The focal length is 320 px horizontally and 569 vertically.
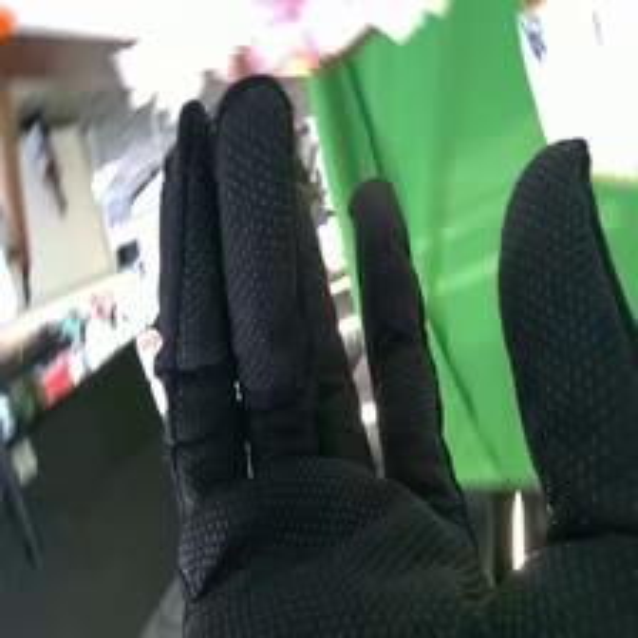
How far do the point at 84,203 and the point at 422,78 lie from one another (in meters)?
2.277

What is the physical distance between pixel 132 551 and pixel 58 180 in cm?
201.7

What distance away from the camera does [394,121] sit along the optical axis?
1.237 metres

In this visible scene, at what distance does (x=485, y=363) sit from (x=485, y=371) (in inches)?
0.89

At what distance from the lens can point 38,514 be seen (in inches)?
24.64

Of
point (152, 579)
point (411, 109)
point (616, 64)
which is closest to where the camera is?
point (616, 64)

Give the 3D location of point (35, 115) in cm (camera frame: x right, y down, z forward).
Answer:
(-184.1, -72.8, 205.1)

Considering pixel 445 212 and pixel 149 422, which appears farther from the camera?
pixel 445 212

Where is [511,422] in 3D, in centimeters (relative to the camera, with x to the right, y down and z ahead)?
(79.8, 25.2, 134.9)

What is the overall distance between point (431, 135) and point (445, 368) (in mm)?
558

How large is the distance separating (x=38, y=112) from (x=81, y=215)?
40.7cm

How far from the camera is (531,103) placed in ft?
3.359

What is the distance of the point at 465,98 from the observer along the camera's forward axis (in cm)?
111.2

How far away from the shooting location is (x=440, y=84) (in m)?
1.141

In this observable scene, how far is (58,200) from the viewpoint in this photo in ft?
6.835

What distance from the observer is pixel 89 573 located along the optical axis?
0.693 m

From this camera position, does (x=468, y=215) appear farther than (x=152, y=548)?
Yes

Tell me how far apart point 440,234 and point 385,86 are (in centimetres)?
38.3

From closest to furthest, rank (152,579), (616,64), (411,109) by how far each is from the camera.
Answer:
(616,64) < (152,579) < (411,109)

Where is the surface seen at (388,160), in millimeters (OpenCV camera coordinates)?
(263, -346, 1270)

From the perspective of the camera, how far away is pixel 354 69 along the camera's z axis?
128.1cm

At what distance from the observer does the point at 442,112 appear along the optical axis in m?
1.154
